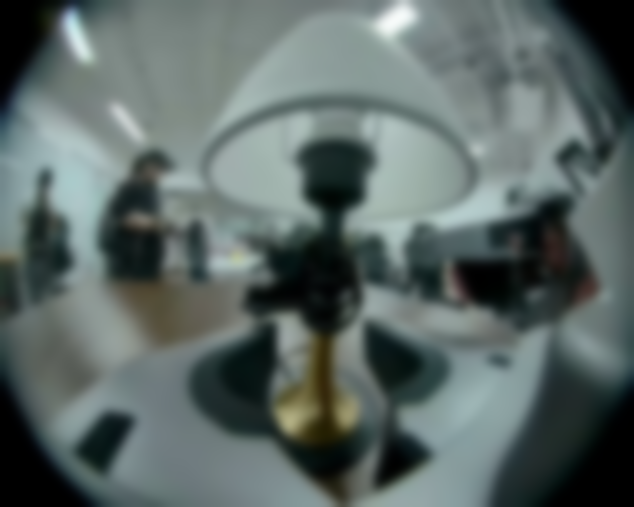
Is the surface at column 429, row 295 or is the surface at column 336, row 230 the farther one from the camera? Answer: The surface at column 429, row 295
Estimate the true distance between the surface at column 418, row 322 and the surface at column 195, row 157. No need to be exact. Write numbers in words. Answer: Five hundred five centimetres
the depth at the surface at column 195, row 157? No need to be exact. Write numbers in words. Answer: Two hundred eighty-six centimetres
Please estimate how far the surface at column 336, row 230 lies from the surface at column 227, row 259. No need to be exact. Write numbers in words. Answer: One hundred twenty-five centimetres
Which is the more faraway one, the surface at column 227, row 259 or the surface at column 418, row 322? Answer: The surface at column 227, row 259
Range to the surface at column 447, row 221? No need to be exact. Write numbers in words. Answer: Three hundred thirty-six centimetres
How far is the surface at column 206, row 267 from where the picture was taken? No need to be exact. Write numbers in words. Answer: Seventy-six centimetres
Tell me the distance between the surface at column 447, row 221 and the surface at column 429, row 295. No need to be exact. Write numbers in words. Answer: Three hundred sixty-six centimetres
